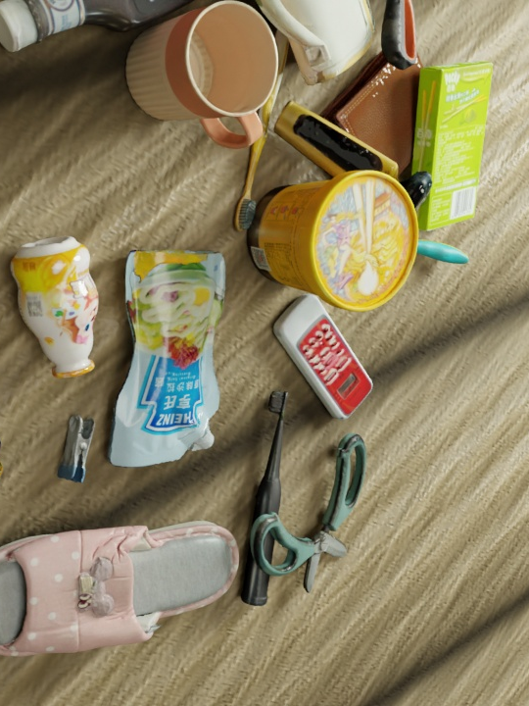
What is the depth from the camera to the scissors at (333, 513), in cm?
89.8
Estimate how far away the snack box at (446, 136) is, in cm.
89.2
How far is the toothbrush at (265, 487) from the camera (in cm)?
87.9
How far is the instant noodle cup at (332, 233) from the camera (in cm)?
80.2
